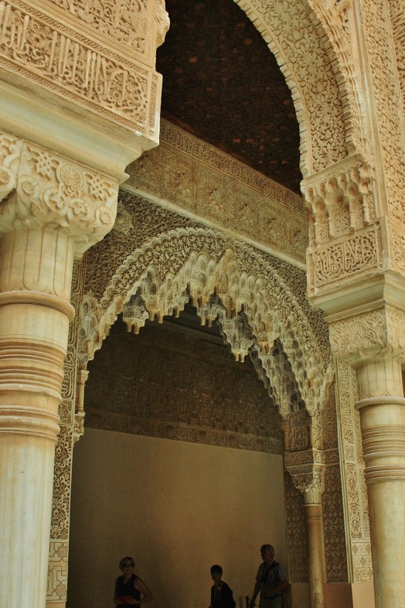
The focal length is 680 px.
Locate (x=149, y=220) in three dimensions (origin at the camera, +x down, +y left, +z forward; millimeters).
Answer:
(-720, 458, 5871)

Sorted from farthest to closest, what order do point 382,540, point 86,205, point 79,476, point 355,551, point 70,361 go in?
point 79,476 > point 355,551 > point 70,361 > point 382,540 > point 86,205

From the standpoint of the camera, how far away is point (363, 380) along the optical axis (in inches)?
156

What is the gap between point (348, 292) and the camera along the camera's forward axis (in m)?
3.98

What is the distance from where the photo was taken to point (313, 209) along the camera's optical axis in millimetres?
4282

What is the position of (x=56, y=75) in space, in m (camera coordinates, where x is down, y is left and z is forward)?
(-0.83, 0.53, 2.45)

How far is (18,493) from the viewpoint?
2072 millimetres

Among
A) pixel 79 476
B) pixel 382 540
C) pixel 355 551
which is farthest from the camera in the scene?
pixel 79 476

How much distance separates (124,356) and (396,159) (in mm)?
5365

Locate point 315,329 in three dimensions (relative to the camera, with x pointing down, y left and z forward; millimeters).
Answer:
(273, -1200, 7164)

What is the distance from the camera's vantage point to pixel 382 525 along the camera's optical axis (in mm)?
3672

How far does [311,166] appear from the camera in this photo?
14.1 ft

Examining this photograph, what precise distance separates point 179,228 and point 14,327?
3.94 m

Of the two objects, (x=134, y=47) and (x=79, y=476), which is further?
(x=79, y=476)

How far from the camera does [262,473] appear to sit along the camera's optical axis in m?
10.8

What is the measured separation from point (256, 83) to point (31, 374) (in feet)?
14.0

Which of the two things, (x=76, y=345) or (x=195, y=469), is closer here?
(x=76, y=345)

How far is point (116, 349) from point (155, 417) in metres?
1.16

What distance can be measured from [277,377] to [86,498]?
3027mm

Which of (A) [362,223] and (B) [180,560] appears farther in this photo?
(B) [180,560]

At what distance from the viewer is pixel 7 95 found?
2290 mm

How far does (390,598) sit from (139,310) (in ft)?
10.1

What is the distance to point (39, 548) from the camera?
6.82 feet
